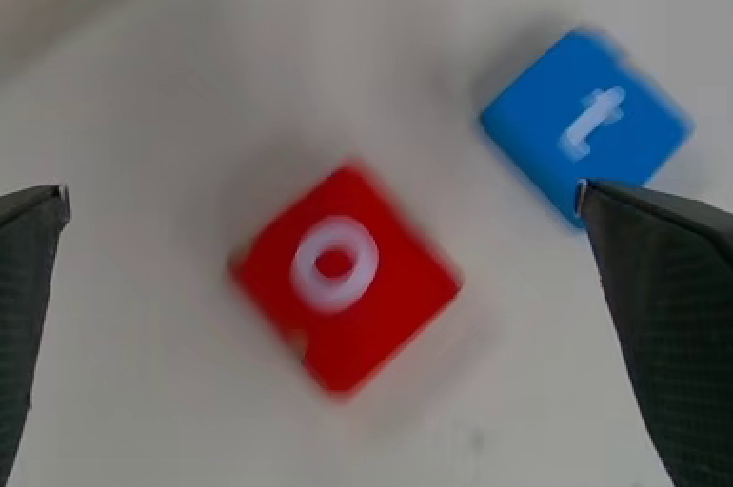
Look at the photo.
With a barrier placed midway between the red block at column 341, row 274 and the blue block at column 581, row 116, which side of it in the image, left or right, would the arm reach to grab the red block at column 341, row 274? Left.
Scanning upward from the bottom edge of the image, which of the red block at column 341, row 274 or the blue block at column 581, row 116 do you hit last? The blue block.
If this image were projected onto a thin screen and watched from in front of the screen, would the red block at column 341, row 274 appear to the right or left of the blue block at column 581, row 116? Left.
